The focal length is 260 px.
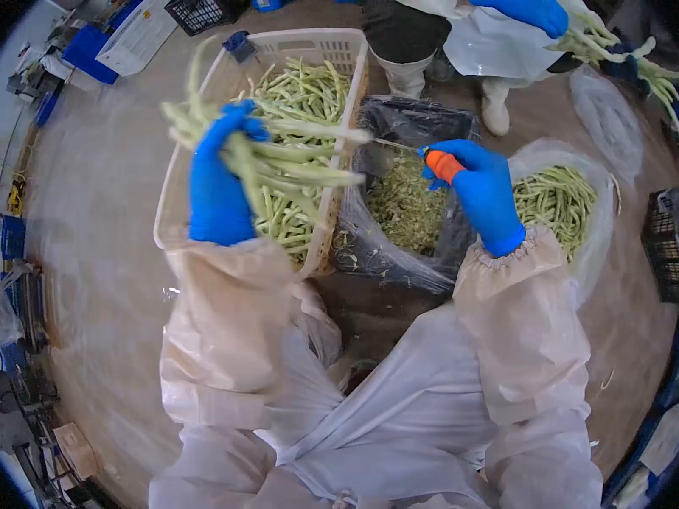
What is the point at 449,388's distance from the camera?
12.37 inches

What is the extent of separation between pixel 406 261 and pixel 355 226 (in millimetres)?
123

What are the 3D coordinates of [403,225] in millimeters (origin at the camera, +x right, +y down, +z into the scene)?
(155, -70, 620)

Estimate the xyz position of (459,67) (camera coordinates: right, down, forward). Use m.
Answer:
(0.279, -0.435, 0.440)

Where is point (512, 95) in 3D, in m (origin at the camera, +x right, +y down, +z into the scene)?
(0.668, -0.618, 0.701)

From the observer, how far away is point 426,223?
61.5cm

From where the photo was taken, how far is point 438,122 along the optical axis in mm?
550

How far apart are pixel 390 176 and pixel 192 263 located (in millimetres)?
548

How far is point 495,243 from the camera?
0.225m

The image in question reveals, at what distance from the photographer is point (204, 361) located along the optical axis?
21.6cm

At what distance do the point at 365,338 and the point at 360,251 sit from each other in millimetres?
319

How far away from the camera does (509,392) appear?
227 mm

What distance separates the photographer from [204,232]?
20.9 cm

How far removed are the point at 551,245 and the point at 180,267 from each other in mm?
333

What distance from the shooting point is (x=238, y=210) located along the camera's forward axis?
0.722 ft

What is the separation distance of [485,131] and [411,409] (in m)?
0.856

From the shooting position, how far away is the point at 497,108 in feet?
1.995
